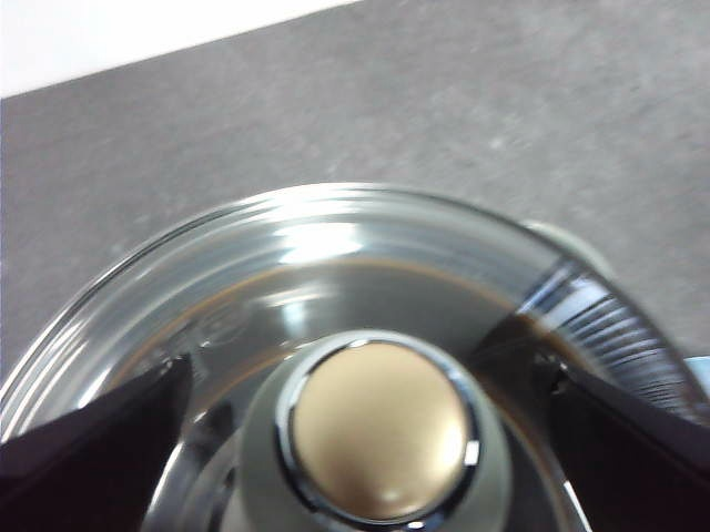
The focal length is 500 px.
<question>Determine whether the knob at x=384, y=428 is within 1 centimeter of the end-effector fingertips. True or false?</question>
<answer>False</answer>
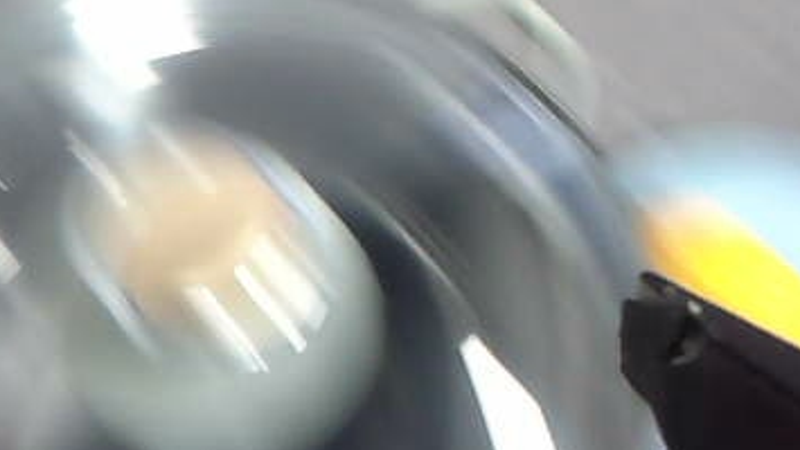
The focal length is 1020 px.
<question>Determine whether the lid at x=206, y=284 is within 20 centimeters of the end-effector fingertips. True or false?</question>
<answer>True</answer>
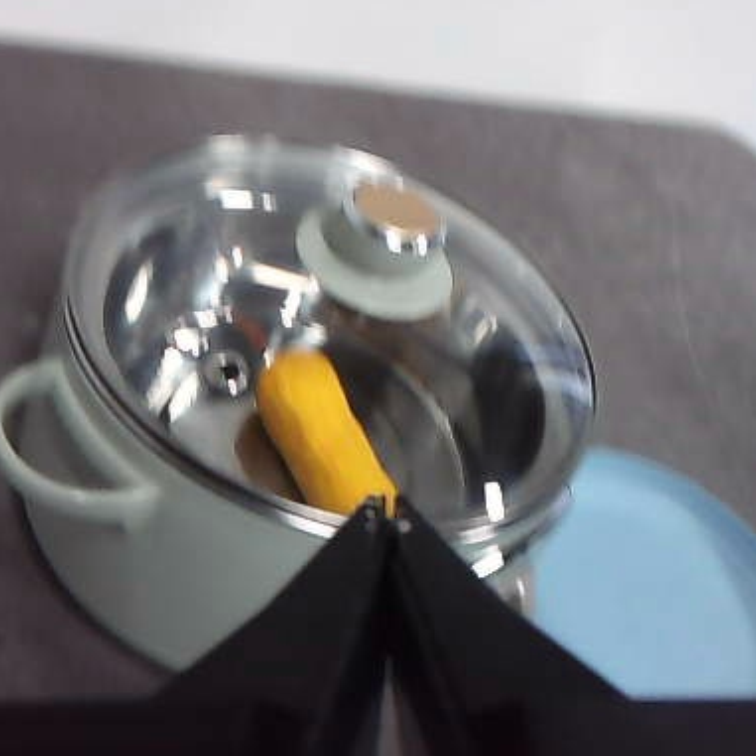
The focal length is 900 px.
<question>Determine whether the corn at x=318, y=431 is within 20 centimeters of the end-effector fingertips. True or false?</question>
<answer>False</answer>
